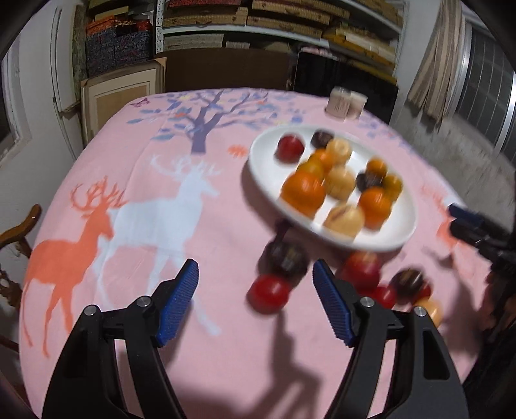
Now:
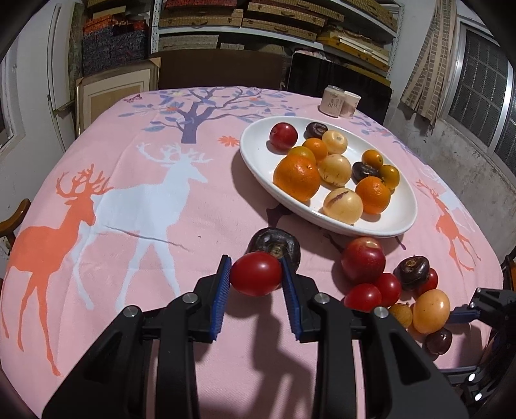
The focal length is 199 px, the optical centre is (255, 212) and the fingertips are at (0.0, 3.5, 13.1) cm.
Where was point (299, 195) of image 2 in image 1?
[305, 209]
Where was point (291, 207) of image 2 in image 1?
[297, 223]
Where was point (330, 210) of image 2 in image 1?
[333, 223]
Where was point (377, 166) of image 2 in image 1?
[381, 175]
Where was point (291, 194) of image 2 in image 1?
[298, 208]
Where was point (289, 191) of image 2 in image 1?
[295, 205]
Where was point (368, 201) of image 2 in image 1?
[370, 213]
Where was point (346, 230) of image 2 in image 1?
[347, 246]
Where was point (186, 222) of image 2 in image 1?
[200, 237]
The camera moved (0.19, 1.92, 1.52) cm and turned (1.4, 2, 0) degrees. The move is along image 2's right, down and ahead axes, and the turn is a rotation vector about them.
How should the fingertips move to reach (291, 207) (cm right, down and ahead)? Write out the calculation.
Match in image 1: (297, 223)
Lens distortion: small
Corrected for the turn = (297, 223) rotated by (-1.4, -2, 0) degrees = (290, 228)
Shift in y = 228 - 207 = 21 px
Pixels from centre = 228 - 212 = 16 px
Depth = (focal length * move down - pixels from centre * move ahead) / shift = (199 * 1.92 - 16 * 1.52) / 21 = (382.08 - 24.32) / 21 = 357.76 / 21 = 17.0 cm
Right of the camera = (x - centre x) * depth / focal length = (291 - 255) * 17.0 / 199 = 3.1 cm
Down from the camera = (y - centre y) * depth / focal length = (207 - 212) * 17.0 / 199 = -0.4 cm
Offset = (right, down, depth) - fingertips = (3.1, -0.4, 17.0) - (0.0, 3.5, 13.1) = (3.1, -3.9, 3.9) cm
If I closed now, would that point be between the fingertips? no
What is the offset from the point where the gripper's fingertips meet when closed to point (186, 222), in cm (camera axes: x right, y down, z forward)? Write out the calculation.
Match in image 1: (200, 237)
Lens distortion: small
Corrected for the turn = (200, 237) rotated by (-1.4, -2, 0) degrees = (192, 242)
Shift in y = 242 - 222 = 20 px
Pixels from centre = 242 - 212 = 30 px
Depth = (focal length * move down - pixels from centre * move ahead) / shift = (199 * 1.92 - 30 * 1.52) / 20 = (382.08 - 45.6) / 20 = 336.48 / 20 = 16.8 cm
Right of the camera ≈ -6.1 cm
Down from the camera ≈ 0.9 cm
Offset = (right, down, depth) - fingertips = (-6.1, 0.9, 16.8) - (0.0, 3.5, 13.1) = (-6.1, -2.6, 3.7) cm
If I closed now, would that point be between the fingertips? no
